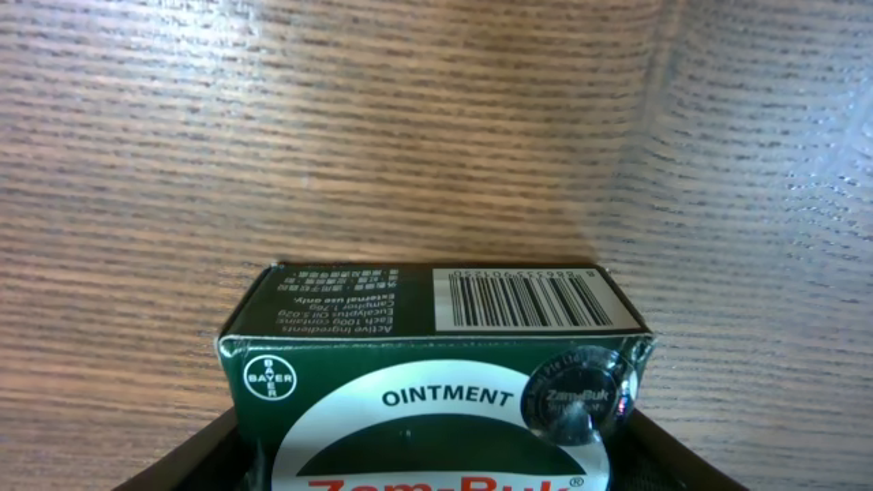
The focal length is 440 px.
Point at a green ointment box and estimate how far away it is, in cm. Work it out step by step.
Location: (438, 377)
Endpoints: (228, 377), (640, 377)
Apparent span = 640 - 228 = 412 px
Actual span ~ 6.1 cm
Distance = focal length * actual span / apparent span = 440 * 6.1 / 412 = 6.5 cm
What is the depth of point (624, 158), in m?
0.081
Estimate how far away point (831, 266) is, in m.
0.090
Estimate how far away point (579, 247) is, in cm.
8.7
